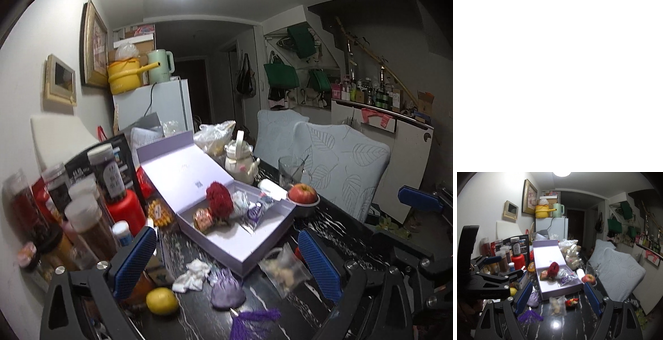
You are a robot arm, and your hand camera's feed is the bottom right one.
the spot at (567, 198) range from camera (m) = 2.08
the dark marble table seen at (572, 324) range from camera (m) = 0.24
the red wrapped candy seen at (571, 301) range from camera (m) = 0.31
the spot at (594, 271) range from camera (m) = 0.47
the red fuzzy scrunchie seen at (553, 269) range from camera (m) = 0.47
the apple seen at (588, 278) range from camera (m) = 0.40
